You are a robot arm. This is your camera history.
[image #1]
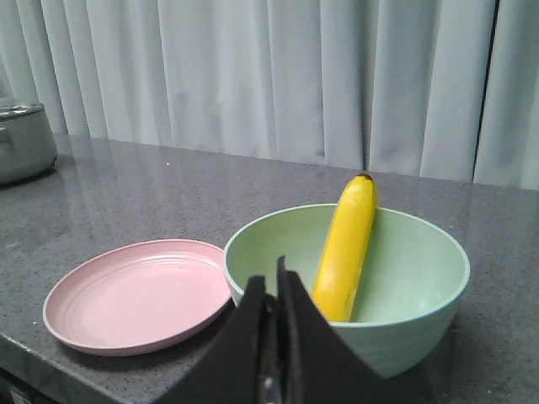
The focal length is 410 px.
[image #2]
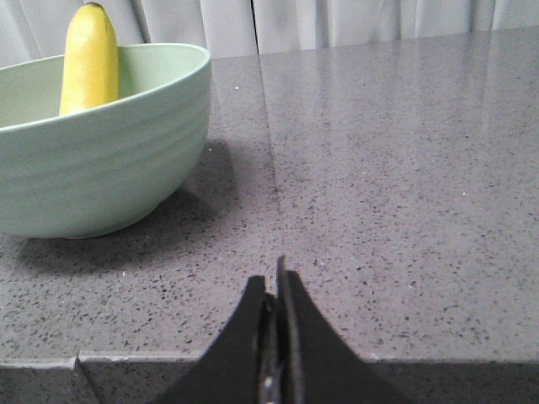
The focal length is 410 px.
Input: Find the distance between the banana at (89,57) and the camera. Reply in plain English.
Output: 32.1cm from the camera.
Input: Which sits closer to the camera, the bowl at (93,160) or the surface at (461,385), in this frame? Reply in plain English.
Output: Should be the surface at (461,385).
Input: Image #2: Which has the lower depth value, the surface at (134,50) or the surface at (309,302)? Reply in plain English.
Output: The surface at (309,302) is in front.
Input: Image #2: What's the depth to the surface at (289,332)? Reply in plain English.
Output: It's roughly 8.3cm from the lens.
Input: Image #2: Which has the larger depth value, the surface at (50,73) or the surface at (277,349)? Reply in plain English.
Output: The more distant is the surface at (50,73).
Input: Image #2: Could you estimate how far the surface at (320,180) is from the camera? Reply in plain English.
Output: Somewhere near 31.8cm.
